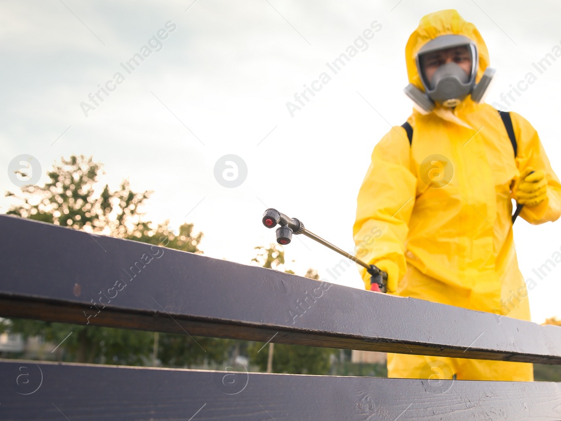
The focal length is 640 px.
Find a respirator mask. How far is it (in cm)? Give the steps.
Pixel: (449, 76)
Endpoints: (414, 102), (478, 56)
Size in pixels = √((478 - 414)² + (102 - 56)²) = 79 px
Actual size ≈ 25.7 cm
Distance = focal length × actual size / size in pixels = 640 × 25.7 / 79 = 208.2 cm
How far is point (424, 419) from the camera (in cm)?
116.8
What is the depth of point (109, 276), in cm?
93.3
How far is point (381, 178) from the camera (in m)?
1.934
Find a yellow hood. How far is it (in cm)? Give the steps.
Pixel: (439, 30)
Endpoints: (406, 49), (479, 31)
Size in pixels = √((479 - 406)² + (49 - 31)²) = 75 px
Actual size ≈ 25.6 cm
Distance = focal length × actual size / size in pixels = 640 × 25.6 / 75 = 218.5 cm
